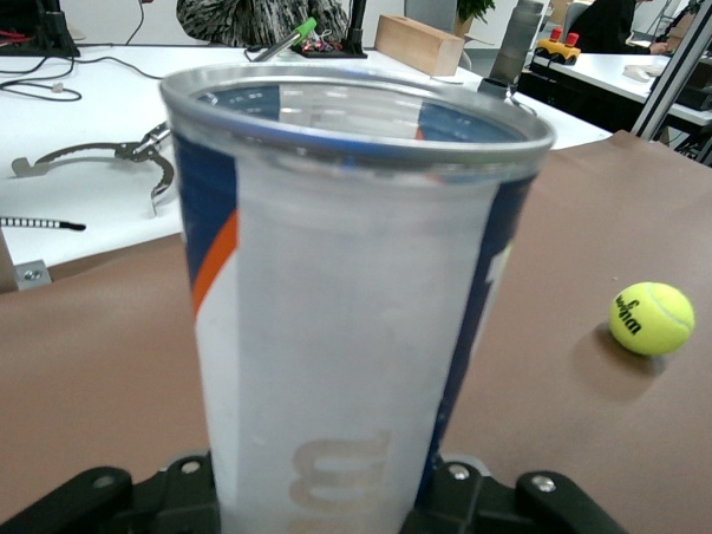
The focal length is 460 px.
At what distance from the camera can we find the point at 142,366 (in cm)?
31.4

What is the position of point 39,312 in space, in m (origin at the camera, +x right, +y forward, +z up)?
(-0.228, 0.327, -0.033)

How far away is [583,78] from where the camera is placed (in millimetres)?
1620

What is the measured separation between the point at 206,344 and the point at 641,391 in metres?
0.418

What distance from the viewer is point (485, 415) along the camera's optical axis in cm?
33.8

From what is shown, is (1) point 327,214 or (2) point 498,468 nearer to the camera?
(1) point 327,214

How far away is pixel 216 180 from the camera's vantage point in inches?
2.68

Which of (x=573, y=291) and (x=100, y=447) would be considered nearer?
(x=100, y=447)

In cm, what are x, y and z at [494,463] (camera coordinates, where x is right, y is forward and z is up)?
(9.4, 30.7, -13.4)

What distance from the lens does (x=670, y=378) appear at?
0.408m

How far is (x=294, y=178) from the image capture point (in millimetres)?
64

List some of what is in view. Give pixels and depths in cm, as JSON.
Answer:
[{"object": "loose ball", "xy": [650, 319], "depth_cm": 39.2}]

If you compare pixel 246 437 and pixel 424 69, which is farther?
pixel 424 69

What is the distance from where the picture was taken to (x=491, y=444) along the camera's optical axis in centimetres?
31.9

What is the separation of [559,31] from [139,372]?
1979mm

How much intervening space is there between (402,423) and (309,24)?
1.110 m

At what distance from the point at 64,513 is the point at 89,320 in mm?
276

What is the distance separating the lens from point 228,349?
81mm
